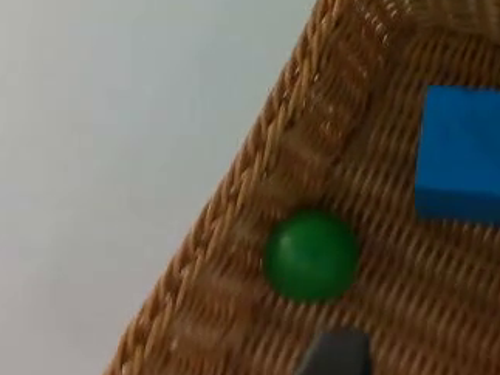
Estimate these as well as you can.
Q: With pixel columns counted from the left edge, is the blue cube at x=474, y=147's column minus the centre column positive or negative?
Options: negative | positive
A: positive
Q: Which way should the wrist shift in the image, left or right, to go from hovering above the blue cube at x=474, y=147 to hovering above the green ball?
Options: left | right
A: left
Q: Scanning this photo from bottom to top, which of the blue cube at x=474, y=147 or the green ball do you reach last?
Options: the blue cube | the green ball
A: the blue cube
